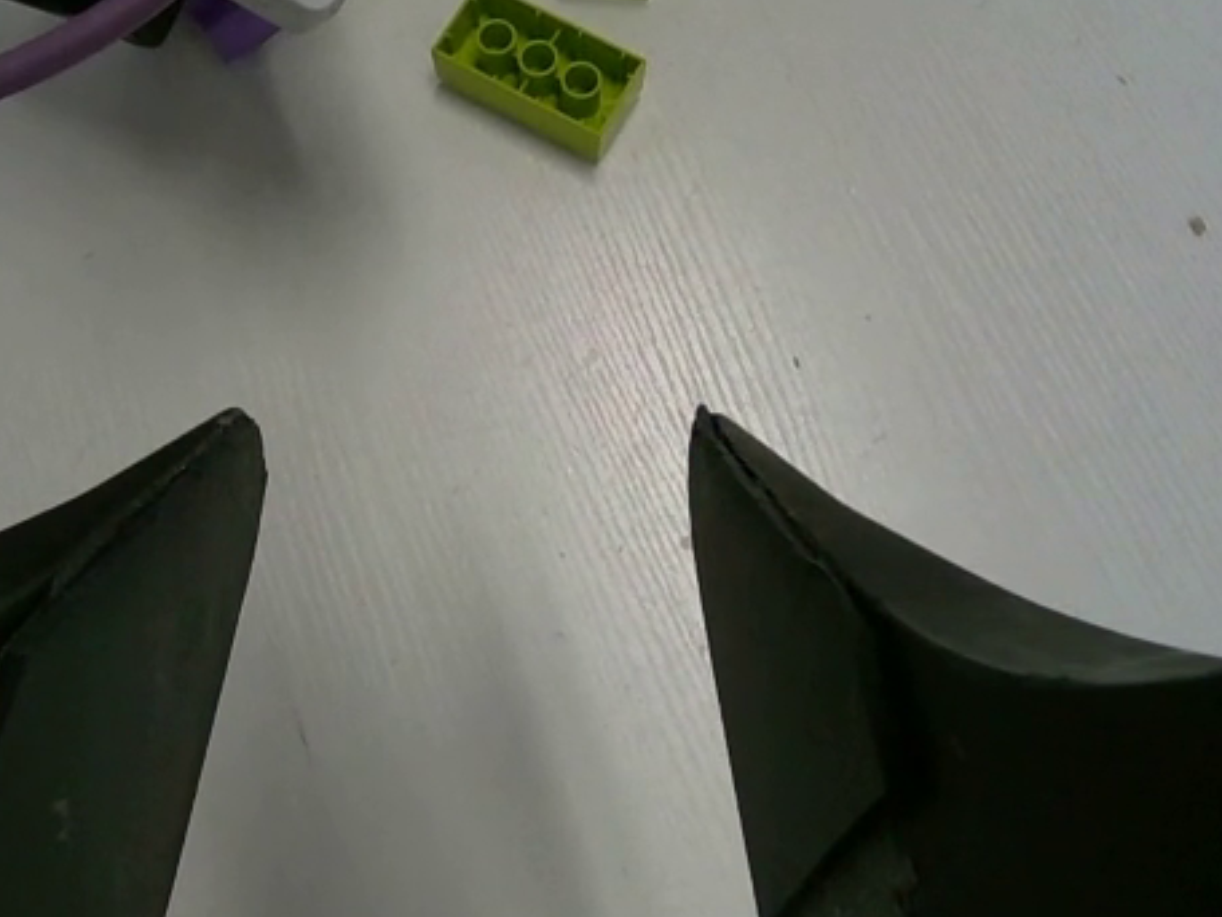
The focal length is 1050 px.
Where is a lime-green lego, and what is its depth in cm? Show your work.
Pixel: (513, 57)
Edges: (512, 118), (561, 20)
Size in the image = √((561 - 512)² + (118 - 20)²) = 110 px
Real size ≈ 3.6 cm
Distance = focal length × real size / size in the image = 1050 × 3.6 / 110 = 34.4 cm
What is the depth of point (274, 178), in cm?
35.9
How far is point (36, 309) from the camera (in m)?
0.349
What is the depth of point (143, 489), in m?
0.111
